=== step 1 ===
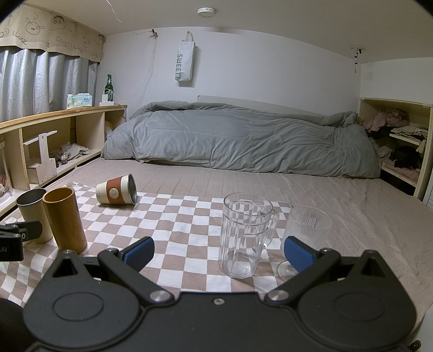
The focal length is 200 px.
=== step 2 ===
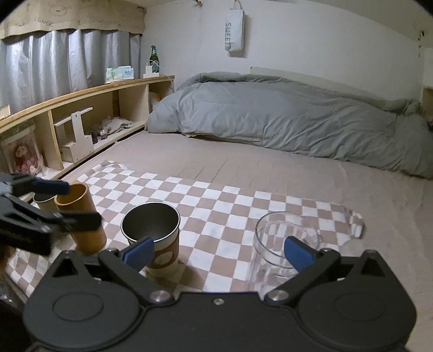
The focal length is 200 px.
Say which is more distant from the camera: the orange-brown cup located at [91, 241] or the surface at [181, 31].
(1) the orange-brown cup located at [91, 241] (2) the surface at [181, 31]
(2) the surface at [181, 31]

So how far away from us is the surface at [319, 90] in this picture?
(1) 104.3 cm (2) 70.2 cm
(1) 104.3 cm

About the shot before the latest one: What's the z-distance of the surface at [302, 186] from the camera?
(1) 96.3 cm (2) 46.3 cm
(1) 96.3 cm

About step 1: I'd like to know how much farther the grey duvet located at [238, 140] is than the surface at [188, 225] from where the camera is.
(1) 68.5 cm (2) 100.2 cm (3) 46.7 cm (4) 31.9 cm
(1) 68.5 cm

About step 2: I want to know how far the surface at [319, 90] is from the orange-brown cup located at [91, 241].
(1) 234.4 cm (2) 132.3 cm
(2) 132.3 cm

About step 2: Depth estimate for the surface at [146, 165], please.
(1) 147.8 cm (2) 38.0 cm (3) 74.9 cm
(3) 74.9 cm

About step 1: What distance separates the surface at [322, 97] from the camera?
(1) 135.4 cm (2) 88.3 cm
(1) 135.4 cm

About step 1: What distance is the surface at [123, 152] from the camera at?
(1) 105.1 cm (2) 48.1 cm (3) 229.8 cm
(1) 105.1 cm

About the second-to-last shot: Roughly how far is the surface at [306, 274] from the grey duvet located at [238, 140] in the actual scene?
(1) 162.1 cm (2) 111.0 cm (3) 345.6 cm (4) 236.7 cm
(2) 111.0 cm

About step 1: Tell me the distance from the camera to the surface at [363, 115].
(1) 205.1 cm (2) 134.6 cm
(2) 134.6 cm

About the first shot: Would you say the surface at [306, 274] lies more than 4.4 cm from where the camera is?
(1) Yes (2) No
(1) Yes

